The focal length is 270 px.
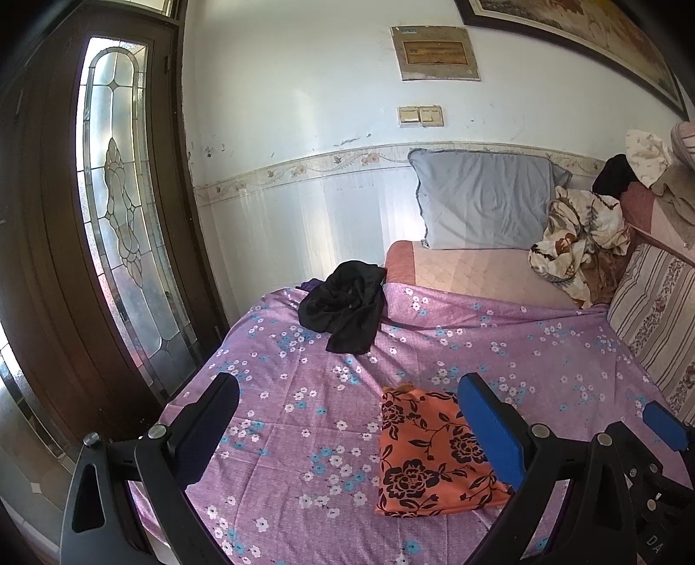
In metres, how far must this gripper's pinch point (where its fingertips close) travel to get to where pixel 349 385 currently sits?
0.504

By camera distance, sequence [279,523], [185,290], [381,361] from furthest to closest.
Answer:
[185,290], [381,361], [279,523]

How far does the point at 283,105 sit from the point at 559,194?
1.142 meters

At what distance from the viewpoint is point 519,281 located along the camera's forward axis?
0.723 metres

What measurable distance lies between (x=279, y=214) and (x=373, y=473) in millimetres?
1015

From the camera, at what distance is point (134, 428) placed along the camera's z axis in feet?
2.127

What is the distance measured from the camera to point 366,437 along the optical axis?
1.520 ft

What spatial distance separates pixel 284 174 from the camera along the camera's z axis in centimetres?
99.9

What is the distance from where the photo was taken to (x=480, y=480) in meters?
0.292

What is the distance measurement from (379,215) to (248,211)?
58.0 centimetres

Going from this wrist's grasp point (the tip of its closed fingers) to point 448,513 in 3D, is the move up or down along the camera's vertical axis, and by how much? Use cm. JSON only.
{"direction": "down", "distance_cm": 29.0}

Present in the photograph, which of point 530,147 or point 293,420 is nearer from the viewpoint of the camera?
point 293,420

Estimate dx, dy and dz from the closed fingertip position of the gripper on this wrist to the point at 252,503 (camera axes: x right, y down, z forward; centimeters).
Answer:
(-15.8, 31.0, 19.8)

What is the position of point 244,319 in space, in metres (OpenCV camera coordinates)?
(-0.373, 0.077, 0.927)

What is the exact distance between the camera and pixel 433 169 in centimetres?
81.0

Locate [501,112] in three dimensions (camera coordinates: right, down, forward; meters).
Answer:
(0.605, -0.724, 0.721)

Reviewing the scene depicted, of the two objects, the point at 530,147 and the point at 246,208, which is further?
the point at 246,208

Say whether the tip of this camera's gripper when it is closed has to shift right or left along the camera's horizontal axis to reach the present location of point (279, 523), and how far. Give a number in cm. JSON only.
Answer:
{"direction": "left", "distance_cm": 10.5}

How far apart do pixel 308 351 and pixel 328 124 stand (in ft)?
2.763

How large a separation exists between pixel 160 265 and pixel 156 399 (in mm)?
527

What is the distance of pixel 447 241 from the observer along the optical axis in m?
0.860

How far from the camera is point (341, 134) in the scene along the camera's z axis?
0.894 metres

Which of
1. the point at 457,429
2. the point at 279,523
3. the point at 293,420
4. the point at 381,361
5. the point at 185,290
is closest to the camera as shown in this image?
the point at 279,523

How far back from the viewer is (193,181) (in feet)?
3.280

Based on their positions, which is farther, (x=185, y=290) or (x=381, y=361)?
(x=185, y=290)

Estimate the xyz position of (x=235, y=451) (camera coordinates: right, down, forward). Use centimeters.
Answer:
(-22.0, 30.4, 43.2)

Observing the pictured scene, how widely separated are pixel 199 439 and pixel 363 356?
64.4 cm
